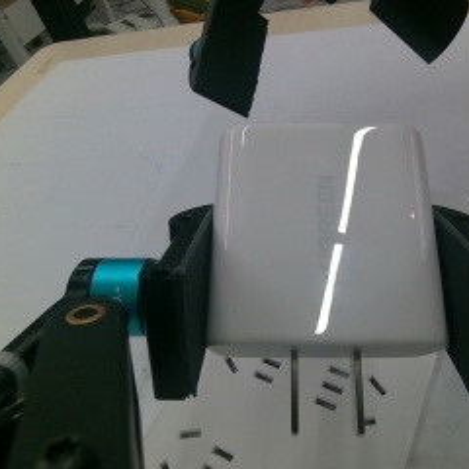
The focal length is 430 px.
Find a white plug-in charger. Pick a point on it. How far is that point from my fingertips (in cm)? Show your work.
Where the fingertips would meet: pixel (317, 262), depth ≈ 11.4 cm
White plug-in charger: pixel (329, 288), depth ≈ 7.7 cm
Forward = object depth − fingertip depth = 7.7 − 11.4 = -3.7 cm
Right of the fingertips ≈ -0.1 cm
Down from the fingertips ≈ 0.2 cm
Straight-line distance = √(forward² + right² + down²) = √((-3.7)² + (-0.1)² + 0.2²) = 3.7 cm
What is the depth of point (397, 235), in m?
0.080
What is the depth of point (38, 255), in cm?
26.9
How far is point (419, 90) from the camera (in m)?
0.327
